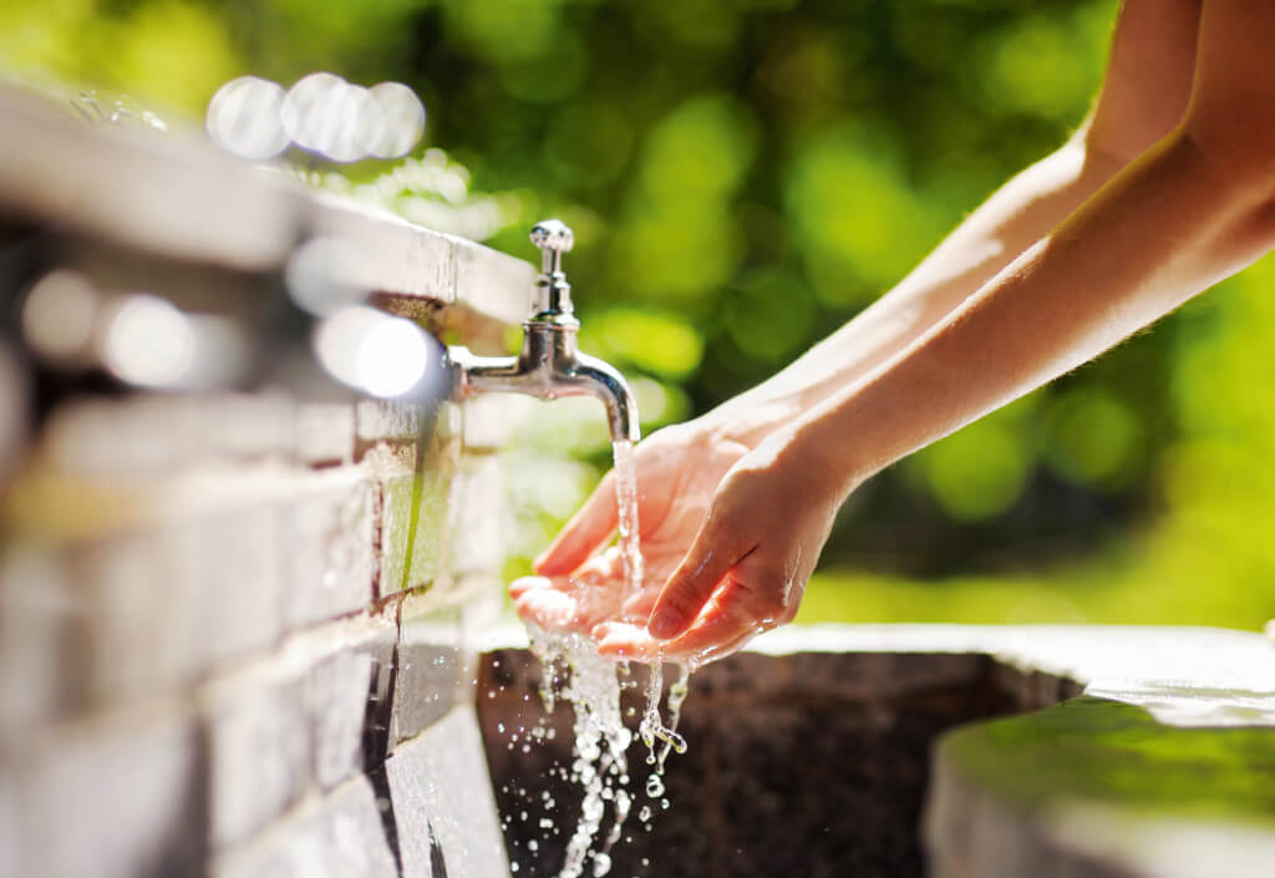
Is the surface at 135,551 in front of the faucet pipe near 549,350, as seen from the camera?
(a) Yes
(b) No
a
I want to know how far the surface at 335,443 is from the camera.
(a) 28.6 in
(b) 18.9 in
a
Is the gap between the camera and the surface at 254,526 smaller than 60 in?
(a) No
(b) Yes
b
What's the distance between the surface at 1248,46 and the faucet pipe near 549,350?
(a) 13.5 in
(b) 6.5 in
a
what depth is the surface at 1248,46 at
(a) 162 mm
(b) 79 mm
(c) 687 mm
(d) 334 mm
c
